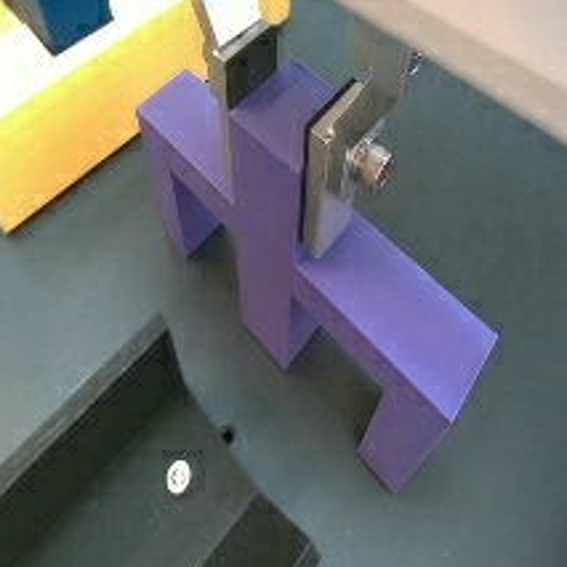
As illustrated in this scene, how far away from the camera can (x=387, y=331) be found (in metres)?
0.141

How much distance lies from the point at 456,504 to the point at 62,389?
0.184m

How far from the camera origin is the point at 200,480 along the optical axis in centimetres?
17.4

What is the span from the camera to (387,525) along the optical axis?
0.178 metres

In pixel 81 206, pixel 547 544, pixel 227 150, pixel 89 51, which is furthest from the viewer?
pixel 81 206

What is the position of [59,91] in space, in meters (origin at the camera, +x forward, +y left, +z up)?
(0.208, 0.116, 0.075)

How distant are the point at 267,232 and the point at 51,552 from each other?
12.8cm

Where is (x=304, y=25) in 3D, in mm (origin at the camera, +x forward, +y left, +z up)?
(323, -16, 151)

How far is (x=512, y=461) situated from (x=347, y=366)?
80 mm

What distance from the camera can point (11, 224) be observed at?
224 millimetres

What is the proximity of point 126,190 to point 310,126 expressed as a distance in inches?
6.46

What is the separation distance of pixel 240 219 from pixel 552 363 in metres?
0.168

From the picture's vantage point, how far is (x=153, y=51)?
240 millimetres

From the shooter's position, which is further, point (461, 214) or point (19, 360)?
point (461, 214)

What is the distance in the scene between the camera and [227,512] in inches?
6.69

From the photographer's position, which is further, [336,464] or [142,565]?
[336,464]

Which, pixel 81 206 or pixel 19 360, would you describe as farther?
pixel 81 206

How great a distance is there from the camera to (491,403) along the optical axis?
0.204m

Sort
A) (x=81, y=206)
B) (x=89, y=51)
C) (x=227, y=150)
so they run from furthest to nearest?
(x=81, y=206)
(x=89, y=51)
(x=227, y=150)

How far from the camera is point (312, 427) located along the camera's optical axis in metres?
0.194

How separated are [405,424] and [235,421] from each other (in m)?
0.080

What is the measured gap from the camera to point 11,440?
182mm

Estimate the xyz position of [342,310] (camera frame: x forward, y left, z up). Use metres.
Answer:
(0.144, -0.020, -0.007)
